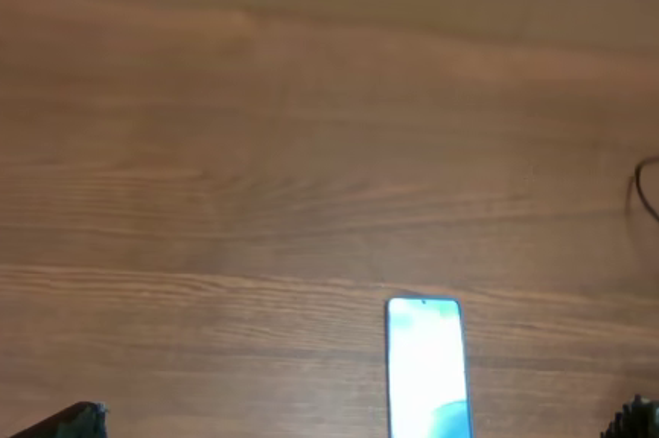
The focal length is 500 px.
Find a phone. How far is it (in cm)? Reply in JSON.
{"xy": [431, 435], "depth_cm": 44.6}
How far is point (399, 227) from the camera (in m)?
0.538
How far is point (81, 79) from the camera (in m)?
0.563
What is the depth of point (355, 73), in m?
0.619
